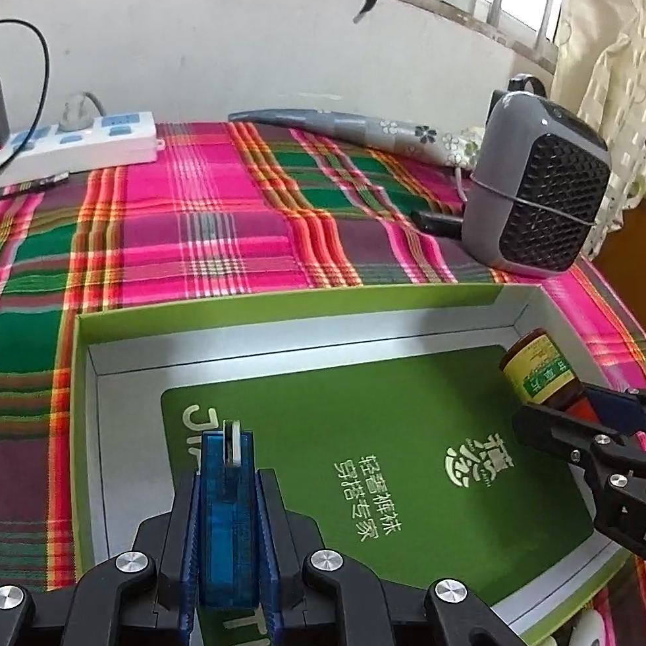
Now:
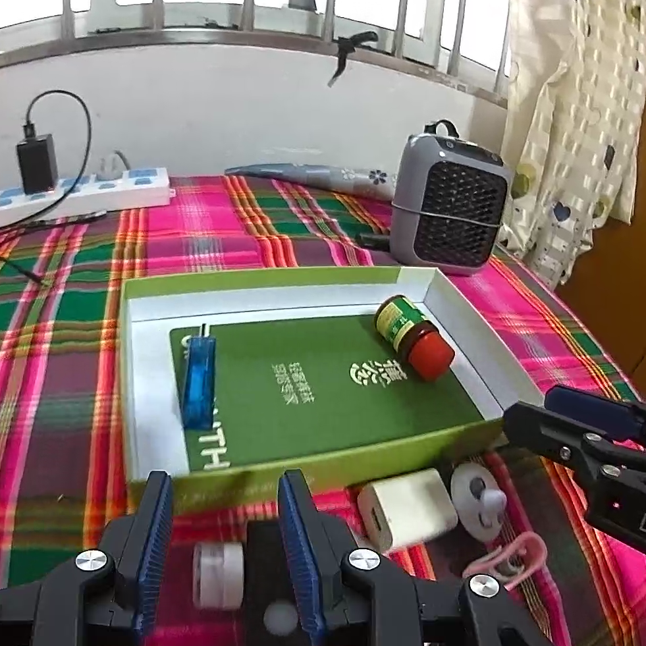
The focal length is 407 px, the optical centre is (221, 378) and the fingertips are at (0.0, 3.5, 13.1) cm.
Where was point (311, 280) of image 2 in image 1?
[379, 303]
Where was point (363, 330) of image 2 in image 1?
[451, 380]
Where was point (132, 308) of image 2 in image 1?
[96, 356]
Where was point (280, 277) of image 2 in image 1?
[334, 300]
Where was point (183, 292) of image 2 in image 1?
[181, 329]
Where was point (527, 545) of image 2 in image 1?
out of view
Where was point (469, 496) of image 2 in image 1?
out of view
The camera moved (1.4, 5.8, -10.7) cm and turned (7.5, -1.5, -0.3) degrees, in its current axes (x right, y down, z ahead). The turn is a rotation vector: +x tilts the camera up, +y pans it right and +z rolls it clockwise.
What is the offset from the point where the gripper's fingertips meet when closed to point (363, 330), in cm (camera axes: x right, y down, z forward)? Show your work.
Same point in image 1: (451, 380)
Lens distortion: too large to triangulate
Estimated depth ≈ 27.3 cm
Right of the camera ≈ 10.0 cm
Down from the camera ≈ -3.4 cm
From the fingertips = (right, down, depth) - fingertips = (10.0, -3.4, 27.3) - (0.0, 3.5, 13.1) = (10.0, -6.9, 14.2) cm
If I closed now, would that point be between the fingertips? no
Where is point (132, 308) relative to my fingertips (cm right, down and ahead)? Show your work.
Same point in image 1: (96, 356)
Lens distortion: small
With the camera's turn undone = (96, 356) rotated by (-7.5, 1.5, 0.3) degrees = (107, 409)
Disparity in y = 409 - 308 = 101 px
Pixels from centre = 409 - 378 = 31 px
Depth = (focal length · move down - pixels from centre · move ahead) / disparity = (407 · 5.8 - 31 · (-10.7)) / 101 = (2360.6 - (-331.7)) / 101 = 2692.3 / 101 = 26.7 cm
Right of the camera ≈ -6.0 cm
Down from the camera ≈ -4.7 cm
From the fingertips = (right, down, depth) - fingertips = (-6.0, -4.7, 26.7) - (0.0, 3.5, 13.1) = (-6.0, -8.2, 13.6) cm
If I closed now, would that point be between the fingertips? no
